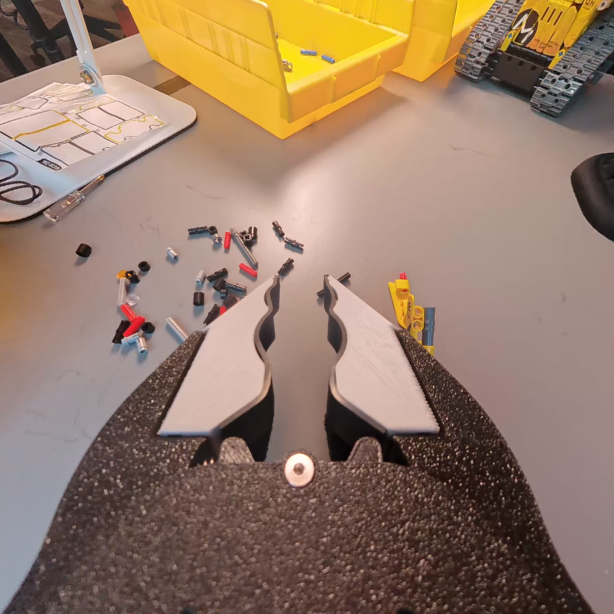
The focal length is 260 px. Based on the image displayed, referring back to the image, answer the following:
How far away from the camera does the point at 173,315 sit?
0.603 feet

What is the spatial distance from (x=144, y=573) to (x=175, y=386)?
0.041 m

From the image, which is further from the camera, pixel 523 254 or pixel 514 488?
pixel 523 254

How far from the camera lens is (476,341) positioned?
182mm

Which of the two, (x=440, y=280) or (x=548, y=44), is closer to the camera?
(x=440, y=280)

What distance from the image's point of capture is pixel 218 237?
21.1 cm

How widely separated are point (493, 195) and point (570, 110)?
0.231 m

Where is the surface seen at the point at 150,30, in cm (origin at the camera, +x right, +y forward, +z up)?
(-19.2, 31.5, 33.8)

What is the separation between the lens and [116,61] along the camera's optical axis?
356 mm

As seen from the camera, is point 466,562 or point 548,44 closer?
point 466,562

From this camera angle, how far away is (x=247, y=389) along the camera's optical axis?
0.241ft

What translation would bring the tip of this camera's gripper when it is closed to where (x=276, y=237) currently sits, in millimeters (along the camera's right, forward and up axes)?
(-26, 68, 45)

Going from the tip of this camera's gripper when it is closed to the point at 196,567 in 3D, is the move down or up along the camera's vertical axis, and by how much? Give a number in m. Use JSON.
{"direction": "down", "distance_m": 0.055}

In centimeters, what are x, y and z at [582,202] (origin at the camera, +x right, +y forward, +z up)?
(26.6, 24.9, 10.1)

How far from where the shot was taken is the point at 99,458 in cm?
5.7

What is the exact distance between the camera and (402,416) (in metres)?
0.067

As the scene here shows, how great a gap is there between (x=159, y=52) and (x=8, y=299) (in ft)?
1.174

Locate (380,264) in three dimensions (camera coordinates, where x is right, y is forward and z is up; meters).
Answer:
(0.060, 0.211, 0.035)

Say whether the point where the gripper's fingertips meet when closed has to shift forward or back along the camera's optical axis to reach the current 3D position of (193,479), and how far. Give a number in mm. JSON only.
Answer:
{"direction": "back", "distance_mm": 102}

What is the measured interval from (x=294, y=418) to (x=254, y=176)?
0.227 metres

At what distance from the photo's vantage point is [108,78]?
1.073 feet

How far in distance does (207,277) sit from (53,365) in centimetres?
10.9

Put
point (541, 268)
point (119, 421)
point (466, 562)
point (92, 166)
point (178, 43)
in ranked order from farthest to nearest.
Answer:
point (178, 43) → point (92, 166) → point (541, 268) → point (119, 421) → point (466, 562)

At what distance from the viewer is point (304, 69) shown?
1.175ft

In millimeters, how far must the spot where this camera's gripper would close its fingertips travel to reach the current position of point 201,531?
122

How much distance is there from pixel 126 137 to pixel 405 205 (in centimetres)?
28.8

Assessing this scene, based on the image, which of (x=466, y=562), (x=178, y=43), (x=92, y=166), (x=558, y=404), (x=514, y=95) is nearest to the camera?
(x=466, y=562)
